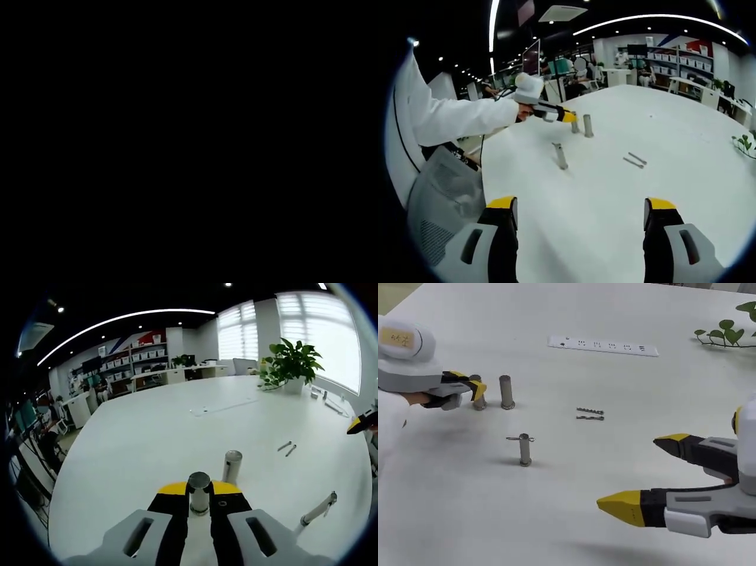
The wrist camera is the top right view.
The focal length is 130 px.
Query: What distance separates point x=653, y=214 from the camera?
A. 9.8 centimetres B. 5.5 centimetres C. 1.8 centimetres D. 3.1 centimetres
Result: A.
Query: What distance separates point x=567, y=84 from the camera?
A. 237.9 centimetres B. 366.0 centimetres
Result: A.
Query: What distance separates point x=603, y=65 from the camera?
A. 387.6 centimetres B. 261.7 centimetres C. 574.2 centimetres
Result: A.
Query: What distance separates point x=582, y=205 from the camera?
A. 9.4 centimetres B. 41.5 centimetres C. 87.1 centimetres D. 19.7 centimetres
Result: D.
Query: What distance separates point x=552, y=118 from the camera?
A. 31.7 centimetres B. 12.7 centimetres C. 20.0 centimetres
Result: A.
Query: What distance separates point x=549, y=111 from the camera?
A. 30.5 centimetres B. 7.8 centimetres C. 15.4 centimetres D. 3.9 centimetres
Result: A.
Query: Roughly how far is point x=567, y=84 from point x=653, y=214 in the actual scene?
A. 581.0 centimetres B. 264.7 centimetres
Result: B.
